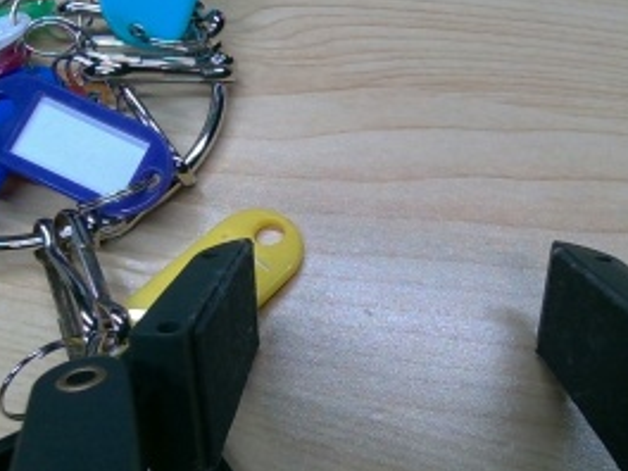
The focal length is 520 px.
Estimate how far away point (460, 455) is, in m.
0.100
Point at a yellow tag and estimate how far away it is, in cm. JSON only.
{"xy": [265, 227], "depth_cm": 12.1}
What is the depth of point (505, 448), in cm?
10.1
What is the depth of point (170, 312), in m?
0.069
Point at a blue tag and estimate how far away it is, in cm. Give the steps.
Location: (55, 136)
Edges: (52, 186), (91, 102)
Size in pixels = √((91 − 52)² + (186 − 102)²) = 93 px
Physical size ≈ 2.1 cm
Distance from the camera = focal length × physical size / size in pixels = 520 × 2.1 / 93 = 11.7 cm
